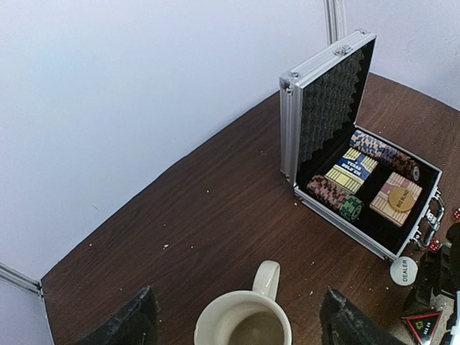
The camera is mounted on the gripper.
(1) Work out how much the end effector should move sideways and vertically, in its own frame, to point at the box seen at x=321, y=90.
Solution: The sideways and vertical offset from the gripper's axis to the box seen at x=321, y=90 is 11.2 centimetres to the right and 7.4 centimetres up.
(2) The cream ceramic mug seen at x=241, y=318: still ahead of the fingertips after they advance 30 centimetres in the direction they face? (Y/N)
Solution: N
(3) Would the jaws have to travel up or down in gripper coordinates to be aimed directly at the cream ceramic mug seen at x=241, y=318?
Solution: Move down.
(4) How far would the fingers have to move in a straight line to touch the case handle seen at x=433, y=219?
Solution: 38.2 centimetres away.
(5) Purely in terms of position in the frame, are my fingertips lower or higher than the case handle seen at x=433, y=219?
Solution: The fingertips are lower in the frame.
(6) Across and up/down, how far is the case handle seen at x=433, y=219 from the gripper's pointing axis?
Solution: Shift 31.8 centimetres to the right and 9.6 centimetres down.
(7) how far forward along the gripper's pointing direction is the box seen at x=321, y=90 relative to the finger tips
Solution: About 26.2 centimetres, forward only.
